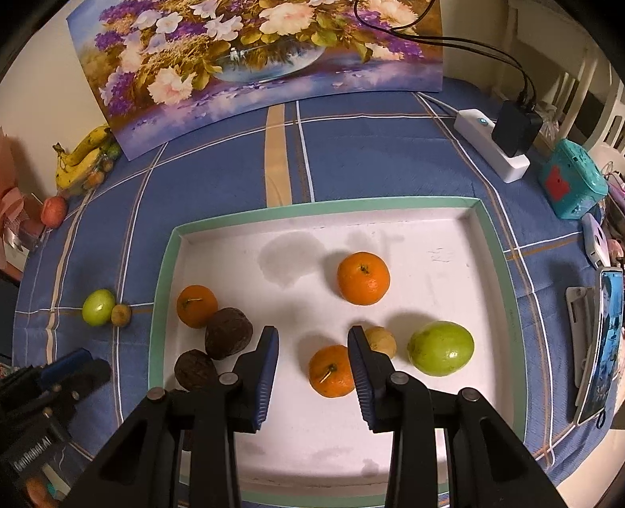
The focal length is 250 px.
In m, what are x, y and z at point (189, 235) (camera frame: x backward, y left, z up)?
(-0.217, 0.120, 0.020)

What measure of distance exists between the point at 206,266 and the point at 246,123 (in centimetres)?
23.2

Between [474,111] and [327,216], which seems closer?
[327,216]

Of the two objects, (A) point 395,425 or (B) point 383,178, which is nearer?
(A) point 395,425

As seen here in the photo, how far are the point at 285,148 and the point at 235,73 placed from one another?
17.2 centimetres

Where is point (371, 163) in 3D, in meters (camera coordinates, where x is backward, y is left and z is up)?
(-0.243, -0.062, 0.097)

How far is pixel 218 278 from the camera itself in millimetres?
209

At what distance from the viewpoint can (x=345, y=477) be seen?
0.123m

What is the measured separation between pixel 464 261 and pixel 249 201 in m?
0.215

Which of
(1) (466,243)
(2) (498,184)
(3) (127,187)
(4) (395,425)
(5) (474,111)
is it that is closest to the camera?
(4) (395,425)

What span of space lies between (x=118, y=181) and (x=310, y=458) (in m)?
0.496

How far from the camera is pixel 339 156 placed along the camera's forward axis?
253mm

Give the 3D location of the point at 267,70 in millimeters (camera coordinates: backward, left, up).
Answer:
(-285, 66, 276)

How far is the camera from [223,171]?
269mm

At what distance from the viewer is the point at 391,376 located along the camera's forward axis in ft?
0.235

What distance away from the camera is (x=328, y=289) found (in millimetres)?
192

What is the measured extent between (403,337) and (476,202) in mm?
138

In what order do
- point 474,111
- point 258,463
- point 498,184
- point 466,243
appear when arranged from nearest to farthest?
point 258,463 → point 466,243 → point 498,184 → point 474,111

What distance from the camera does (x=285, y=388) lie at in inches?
6.34

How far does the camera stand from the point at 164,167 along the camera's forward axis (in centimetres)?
30.5

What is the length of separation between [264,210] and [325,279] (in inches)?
3.01

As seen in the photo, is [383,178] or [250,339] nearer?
[250,339]

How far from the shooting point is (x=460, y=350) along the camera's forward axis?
0.413 feet
